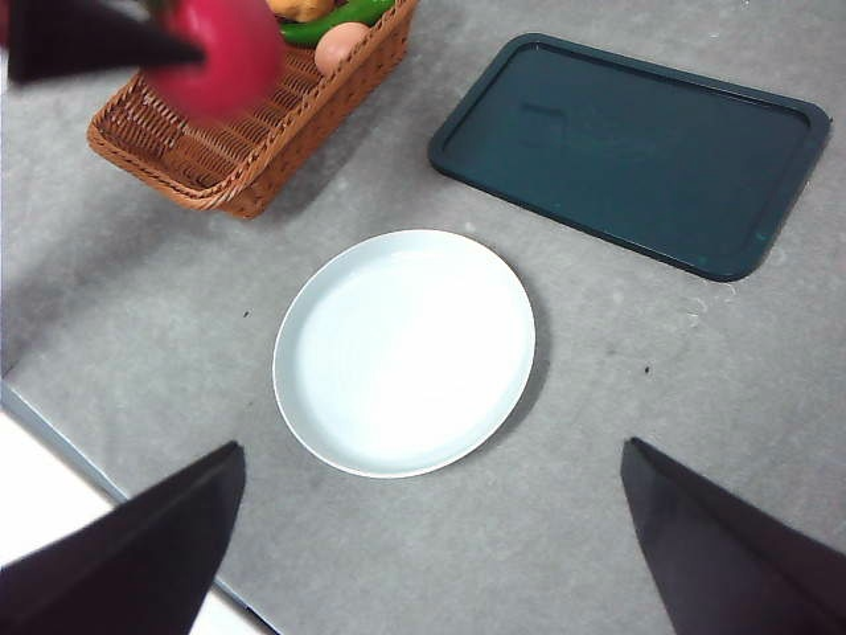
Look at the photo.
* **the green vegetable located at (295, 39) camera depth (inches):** 22.5
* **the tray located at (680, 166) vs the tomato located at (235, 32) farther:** tray
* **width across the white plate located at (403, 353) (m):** 0.183
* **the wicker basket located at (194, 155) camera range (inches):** 21.9
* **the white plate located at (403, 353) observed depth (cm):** 41.9
